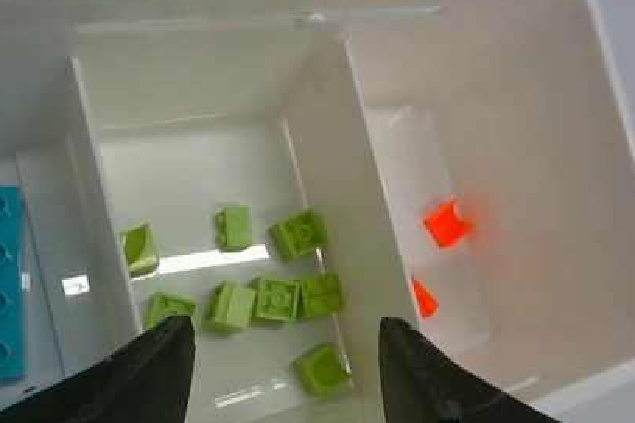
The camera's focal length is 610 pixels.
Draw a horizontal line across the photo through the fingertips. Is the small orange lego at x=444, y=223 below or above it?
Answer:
above
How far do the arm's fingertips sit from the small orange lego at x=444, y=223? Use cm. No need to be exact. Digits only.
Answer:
15
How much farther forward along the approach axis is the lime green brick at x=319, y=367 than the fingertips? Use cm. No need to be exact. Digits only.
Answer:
4
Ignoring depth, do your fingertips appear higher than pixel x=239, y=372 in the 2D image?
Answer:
yes
